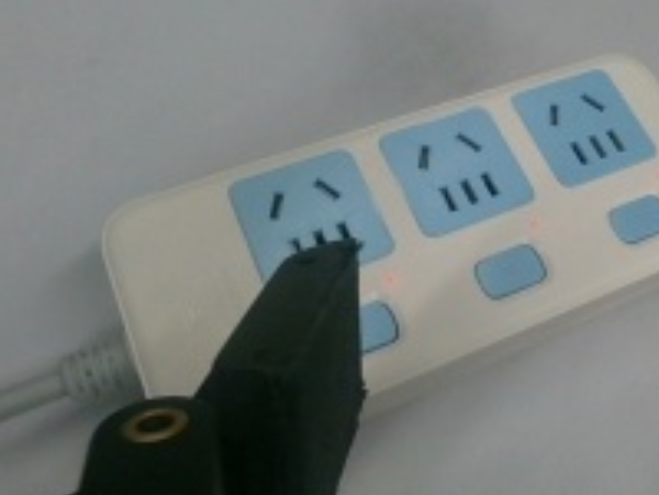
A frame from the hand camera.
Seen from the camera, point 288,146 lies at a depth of 0.235 m.
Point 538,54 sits 0.251 m from the camera.
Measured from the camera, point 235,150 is 0.234 m away.
